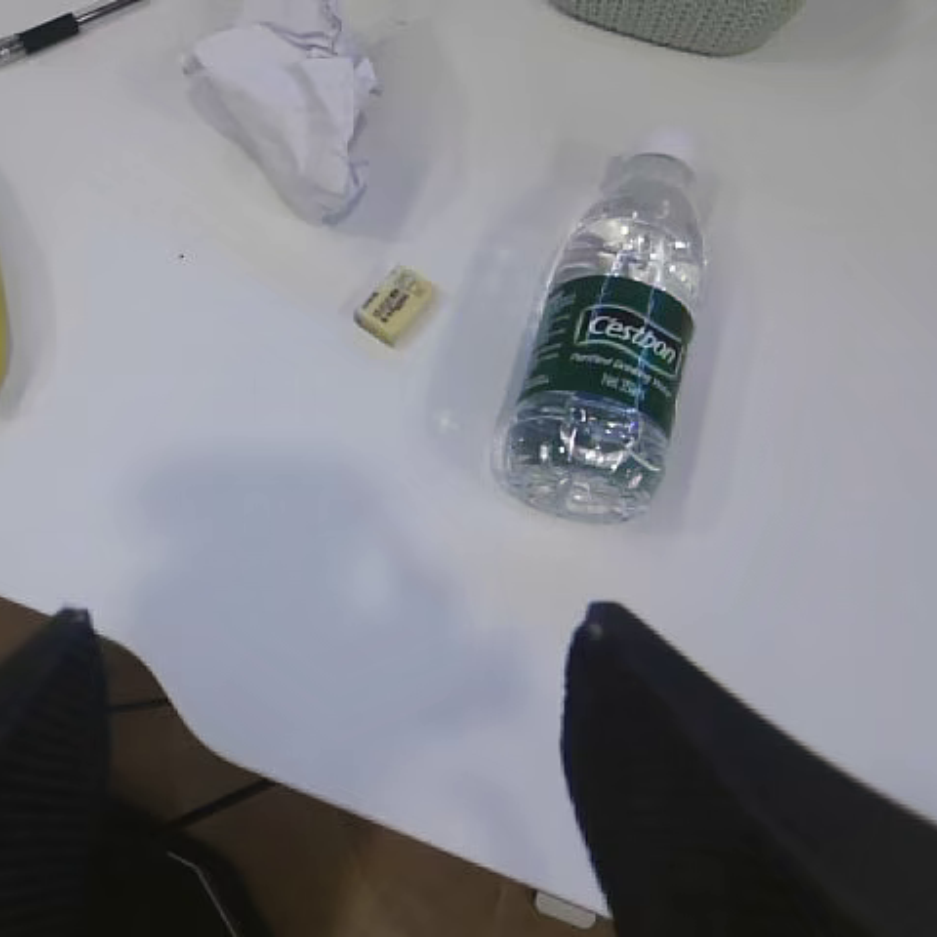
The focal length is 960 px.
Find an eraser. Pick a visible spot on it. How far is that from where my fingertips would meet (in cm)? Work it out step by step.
Where the fingertips would meet: at (332, 632), depth ≈ 12.1 cm
Eraser: at (393, 305), depth ≈ 41.8 cm
Ahead = object depth - fingertip depth = 41.8 - 12.1 = 29.7 cm
Right of the fingertips ≈ 2.4 cm
Down from the fingertips ≈ -8.0 cm
Distance = √(ahead² + right² + down²) = √(29.7² + 2.4² + (-8.0)²) = 30.9 cm
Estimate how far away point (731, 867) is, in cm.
7.5
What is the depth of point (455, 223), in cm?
45.1
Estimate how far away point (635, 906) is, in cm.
9.7
